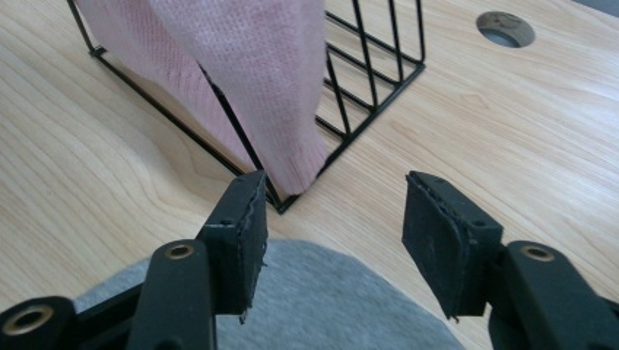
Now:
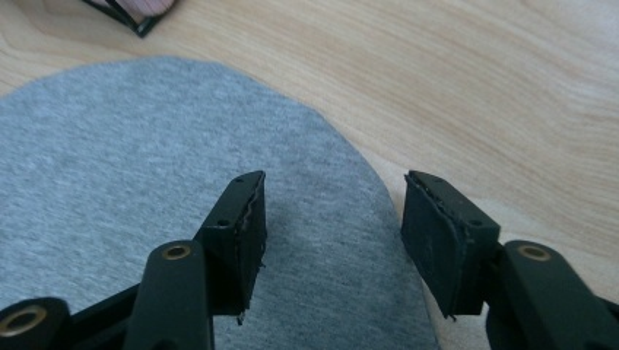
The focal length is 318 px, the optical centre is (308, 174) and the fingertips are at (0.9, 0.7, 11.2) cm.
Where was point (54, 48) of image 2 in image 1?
[199, 208]
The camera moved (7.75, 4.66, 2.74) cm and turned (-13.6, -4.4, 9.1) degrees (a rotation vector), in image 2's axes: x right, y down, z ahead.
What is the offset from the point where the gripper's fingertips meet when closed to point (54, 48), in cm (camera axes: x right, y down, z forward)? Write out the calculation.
In image 1: (199, 208)
Lens distortion: small
With the camera's turn undone = (199, 208) rotated by (13.6, 4.4, -9.1) degrees = (227, 147)
Disparity in x = 227 - 54 = 173 px
Pixels from centre = 227 - 308 = -81 px
Depth = (focal length · move right - pixels from centre · move ahead) / disparity = (318 · 7.75 - (-81) · 2.74) / 173 = (2464.5 - (-221.94)) / 173 = 2686.44 / 173 = 15.5 cm
Right of the camera = (x - centre x) · depth / focal length = (54 - 308) · 15.5 / 318 = -12.4 cm
Down from the camera = (y - centre y) · depth / focal length = (48 - 174) · 15.5 / 318 = -6.1 cm
From the fingertips = (right, down, depth) - fingertips = (-12.4, -6.1, 15.5) - (0.9, 0.7, 11.2) = (-13.3, -6.8, 4.3) cm
Between the fingers? no
